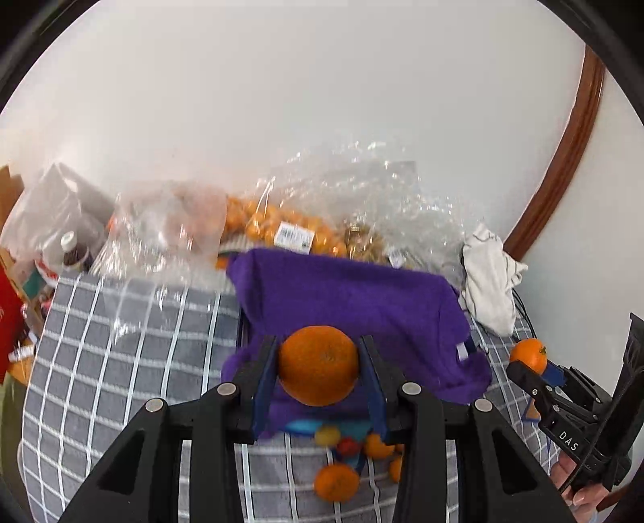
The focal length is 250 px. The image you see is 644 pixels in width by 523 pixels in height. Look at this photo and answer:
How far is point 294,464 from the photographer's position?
18.6 cm

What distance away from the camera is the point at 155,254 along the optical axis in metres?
0.26

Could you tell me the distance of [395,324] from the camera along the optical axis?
1.102 feet

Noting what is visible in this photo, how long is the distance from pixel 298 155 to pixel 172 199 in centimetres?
20.0

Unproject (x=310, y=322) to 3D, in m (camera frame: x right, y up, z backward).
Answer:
(-0.009, -0.053, -0.304)

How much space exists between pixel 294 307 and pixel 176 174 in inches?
13.01

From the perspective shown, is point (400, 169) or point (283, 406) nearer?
point (283, 406)

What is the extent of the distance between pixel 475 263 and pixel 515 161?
303 millimetres

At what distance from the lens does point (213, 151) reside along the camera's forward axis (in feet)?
1.17

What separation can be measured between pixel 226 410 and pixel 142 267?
274 mm

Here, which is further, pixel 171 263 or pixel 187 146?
pixel 187 146

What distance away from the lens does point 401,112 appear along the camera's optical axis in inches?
13.52

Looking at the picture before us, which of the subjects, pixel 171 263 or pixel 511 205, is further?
pixel 511 205

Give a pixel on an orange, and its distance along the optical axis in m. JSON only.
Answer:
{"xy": [319, 365], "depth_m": 0.099}

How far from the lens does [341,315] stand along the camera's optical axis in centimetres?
32.5

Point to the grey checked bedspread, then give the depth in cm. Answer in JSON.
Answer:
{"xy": [121, 362], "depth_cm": 19.5}

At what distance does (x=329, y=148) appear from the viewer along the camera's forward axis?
0.36m

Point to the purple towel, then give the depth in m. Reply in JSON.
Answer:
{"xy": [354, 306], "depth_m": 0.343}

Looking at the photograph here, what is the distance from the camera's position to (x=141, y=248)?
0.835 ft

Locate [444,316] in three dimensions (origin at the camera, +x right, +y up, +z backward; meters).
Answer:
(0.206, -0.061, -0.361)
